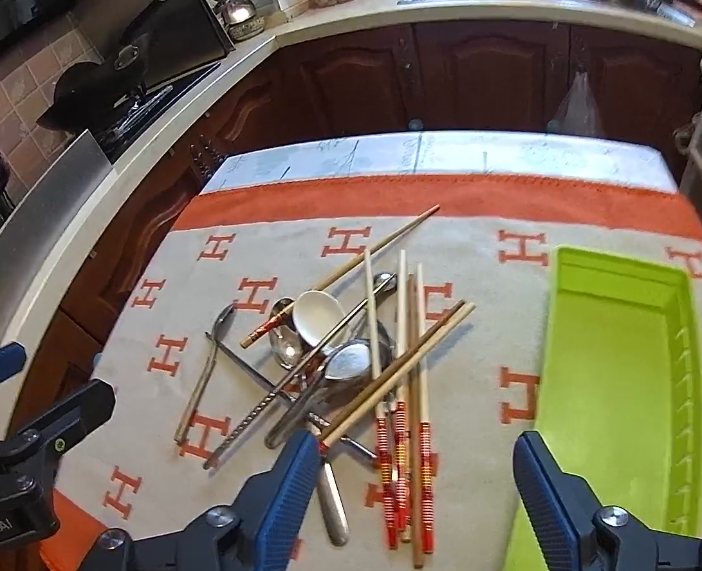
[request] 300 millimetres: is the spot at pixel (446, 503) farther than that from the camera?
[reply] no
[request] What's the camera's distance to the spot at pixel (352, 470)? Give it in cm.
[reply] Around 25.9 centimetres.
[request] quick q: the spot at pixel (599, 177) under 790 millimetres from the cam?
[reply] yes
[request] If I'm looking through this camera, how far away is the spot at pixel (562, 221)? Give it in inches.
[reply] Somewhere near 13.8 inches.
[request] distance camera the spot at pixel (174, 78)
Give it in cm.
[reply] 92.4 centimetres, roughly.
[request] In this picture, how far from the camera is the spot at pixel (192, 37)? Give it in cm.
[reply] Depth: 82.3 centimetres.
